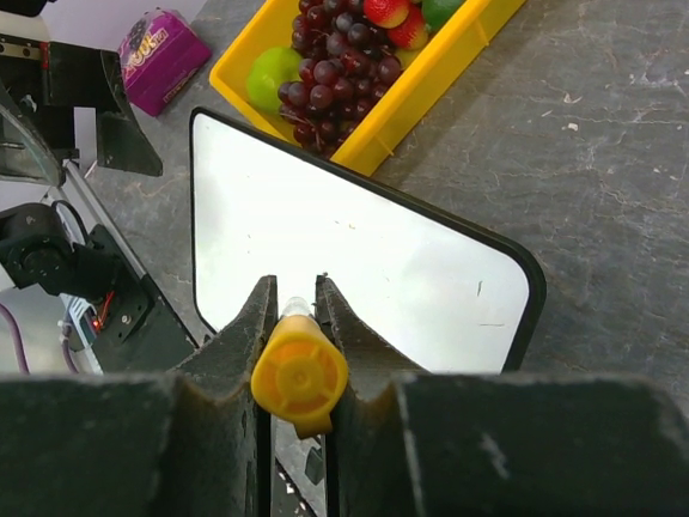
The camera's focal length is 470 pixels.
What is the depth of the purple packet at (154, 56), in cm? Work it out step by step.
Physical size ≈ 10.5 cm
Opposite edges: (129, 34), (184, 84)
Size in the image = sqrt((184 - 129)^2 + (84 - 34)^2) = 74 px
Distance from the camera = focal length * physical size / size in the image = 470 * 10.5 / 74 = 66.7 cm
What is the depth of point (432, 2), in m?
0.400
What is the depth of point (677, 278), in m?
0.281
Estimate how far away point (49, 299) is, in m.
0.681
